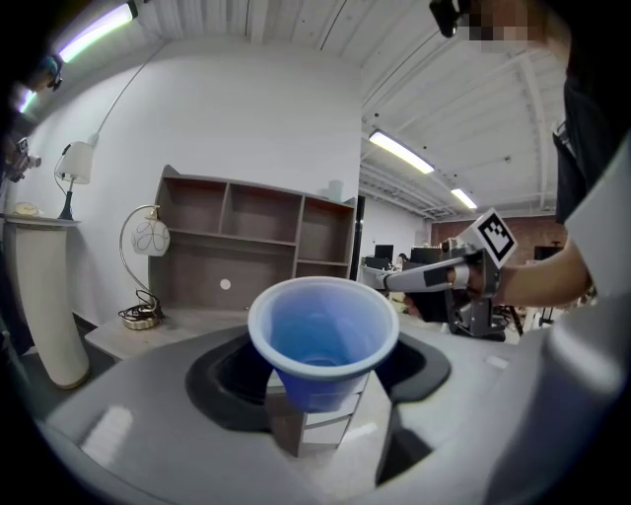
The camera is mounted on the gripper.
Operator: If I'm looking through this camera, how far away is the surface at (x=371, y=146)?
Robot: 199.2 centimeters
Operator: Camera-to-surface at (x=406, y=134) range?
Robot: 162.5 centimeters
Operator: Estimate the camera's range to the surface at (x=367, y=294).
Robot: 10.0 centimeters
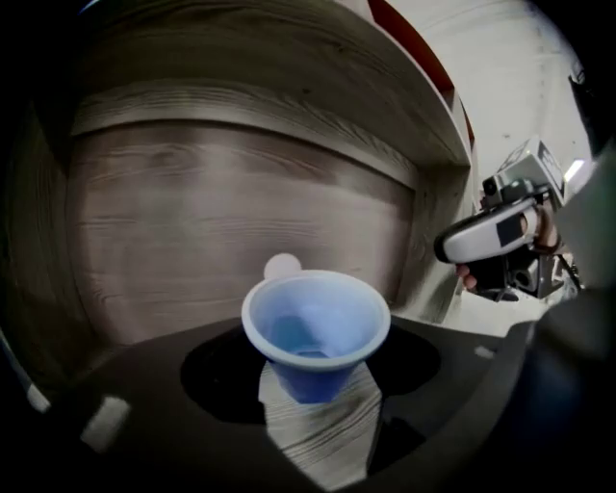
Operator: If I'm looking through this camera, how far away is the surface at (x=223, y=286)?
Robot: 14.8 centimeters
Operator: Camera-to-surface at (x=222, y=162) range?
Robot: 12.3 centimeters
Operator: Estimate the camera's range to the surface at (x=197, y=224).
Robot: 12.5 centimeters
